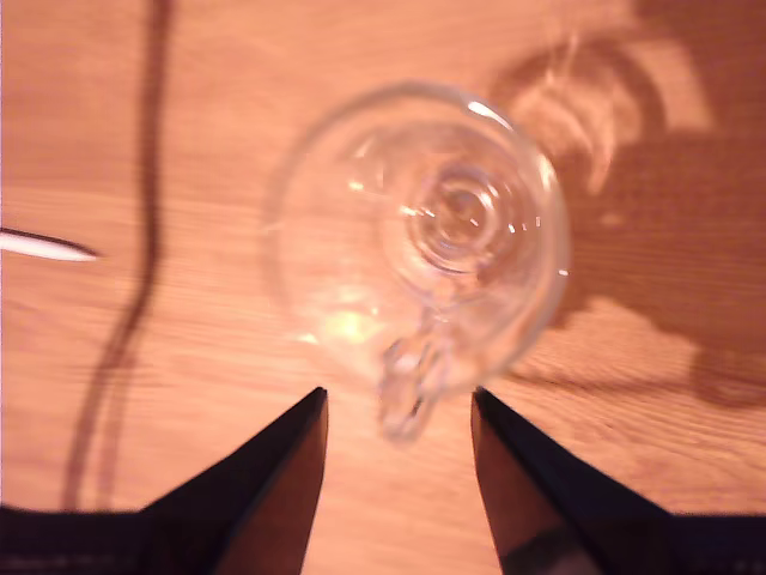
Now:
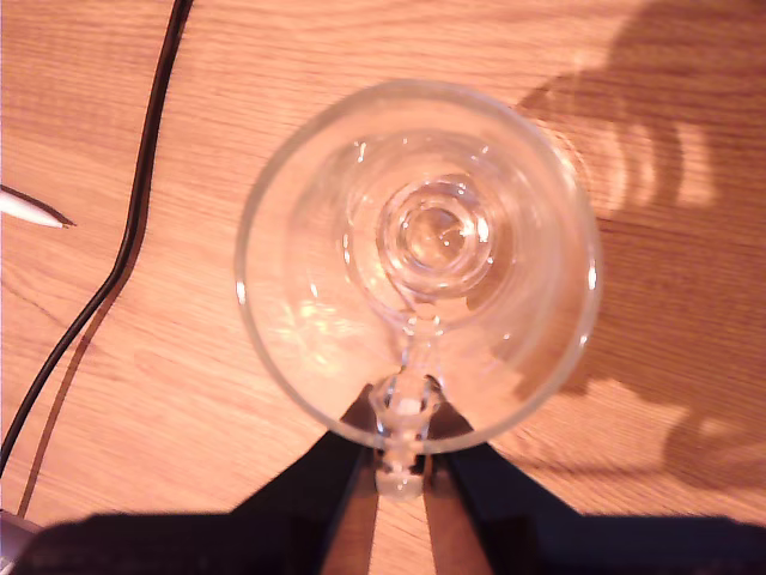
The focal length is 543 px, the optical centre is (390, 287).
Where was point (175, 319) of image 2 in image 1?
[201, 321]
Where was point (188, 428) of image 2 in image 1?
[230, 418]
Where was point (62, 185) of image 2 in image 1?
[84, 221]
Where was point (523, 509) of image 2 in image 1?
on the gripper
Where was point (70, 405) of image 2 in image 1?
[123, 419]
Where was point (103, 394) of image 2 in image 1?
[151, 403]
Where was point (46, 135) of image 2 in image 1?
[62, 181]
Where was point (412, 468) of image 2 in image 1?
moved
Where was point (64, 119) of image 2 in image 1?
[75, 163]
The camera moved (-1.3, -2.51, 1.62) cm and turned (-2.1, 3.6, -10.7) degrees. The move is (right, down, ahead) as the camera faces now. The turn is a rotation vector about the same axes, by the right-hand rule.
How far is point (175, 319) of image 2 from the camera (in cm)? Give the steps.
Same point in image 1: (201, 321)
Lens distortion: small
Without the rotation = (201, 321) rotated by (2.1, -3.6, 10.7) degrees = (161, 262)
Shift in y = 262 - 319 = -57 px
Pixels from centre = 262 - 287 = -25 px
Depth = (focal length × move down - pixels from centre × move ahead) / shift = (543 × (-2.51) - (-25) × 1.62) / (-57) = (-1362.93 - (-40.5)) / (-57) = -1322.43 / (-57) = 23.2 cm
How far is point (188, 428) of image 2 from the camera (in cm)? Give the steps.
Same point in image 1: (230, 418)
Lens distortion: small
Without the rotation = (230, 418) rotated by (2.1, -3.6, 10.7) degrees = (173, 364)
Shift in y = 364 - 428 = -64 px
Pixels from centre = 364 - 287 = 77 px
Depth = (focal length × move down - pixels from centre × move ahead) / shift = (543 × (-2.51) - 77 × 1.62) / (-64) = (-1362.93 - 124.74) / (-64) = -1487.67 / (-64) = 23.2 cm
